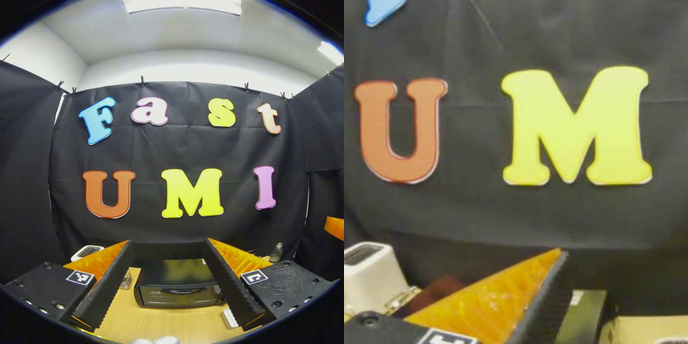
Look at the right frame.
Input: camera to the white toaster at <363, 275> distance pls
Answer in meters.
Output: ~0.86 m.
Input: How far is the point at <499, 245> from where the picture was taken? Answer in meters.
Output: ~0.90 m.
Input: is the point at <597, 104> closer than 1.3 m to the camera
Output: Yep.
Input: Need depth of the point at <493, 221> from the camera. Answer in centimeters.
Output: ~90 cm.
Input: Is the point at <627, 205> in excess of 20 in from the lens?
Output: Yep.
